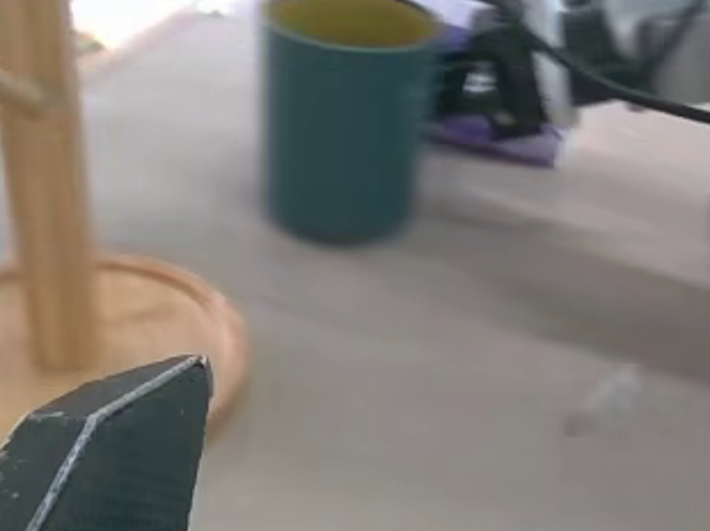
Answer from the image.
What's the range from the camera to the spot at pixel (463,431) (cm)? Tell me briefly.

Around 32.2 cm.

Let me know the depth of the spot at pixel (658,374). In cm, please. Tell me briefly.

The depth is 36.1 cm.

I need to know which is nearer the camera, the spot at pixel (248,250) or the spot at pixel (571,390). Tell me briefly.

The spot at pixel (571,390), by the look of it.

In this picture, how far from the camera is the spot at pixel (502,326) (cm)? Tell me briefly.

Roughly 38.3 cm.

